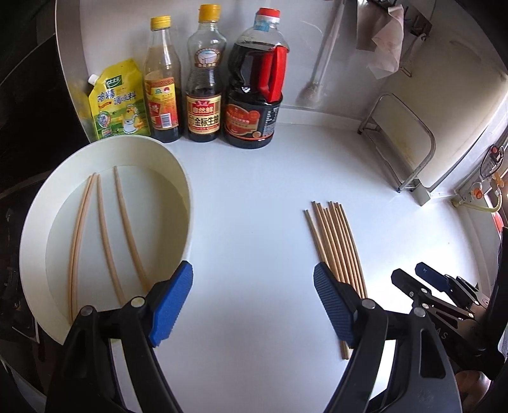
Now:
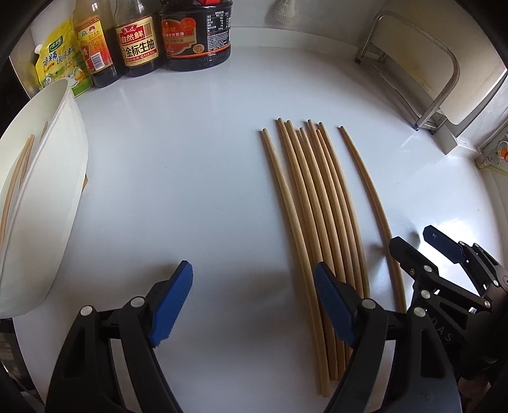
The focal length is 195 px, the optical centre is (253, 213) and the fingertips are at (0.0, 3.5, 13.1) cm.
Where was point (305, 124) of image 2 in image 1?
[328, 204]
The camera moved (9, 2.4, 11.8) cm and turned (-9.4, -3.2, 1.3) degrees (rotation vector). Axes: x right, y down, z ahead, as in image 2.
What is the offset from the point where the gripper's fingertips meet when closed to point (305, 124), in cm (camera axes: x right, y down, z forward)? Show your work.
Match in image 1: (328, 204)
Lens distortion: too large to triangulate
Depth ≈ 18.3 cm
Right of the camera ≈ 5.4 cm
Down from the camera ≈ -9.2 cm
Offset = (right, down, depth) − fingertips = (5.4, -9.2, 18.3) − (0.0, 3.5, 13.1) = (5.4, -12.7, 5.2) cm
Is that point where the fingertips would close? no
